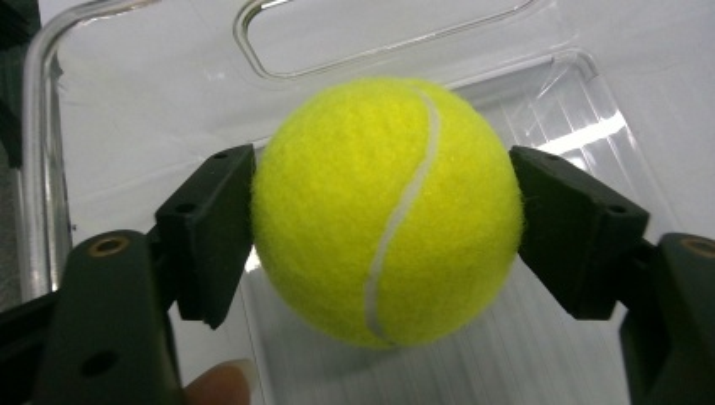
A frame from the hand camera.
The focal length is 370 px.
The z-distance from the camera to the yellow tennis ball located at (x=385, y=210) is 77 millimetres.
The distance separating pixel (x=341, y=377) and the yellow tennis ball located at (x=385, y=210) is roughly 75 millimetres.
Along the optical axis, pixel (x=712, y=181) is offset behind pixel (x=317, y=262) by 43 millimetres.
Looking through the camera, pixel (x=356, y=63) is about 160 millimetres away.
